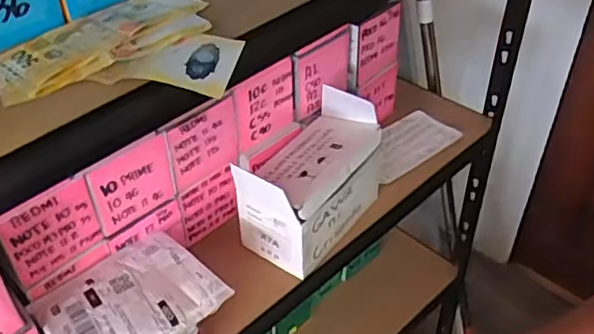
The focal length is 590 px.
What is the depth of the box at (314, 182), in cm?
70.7
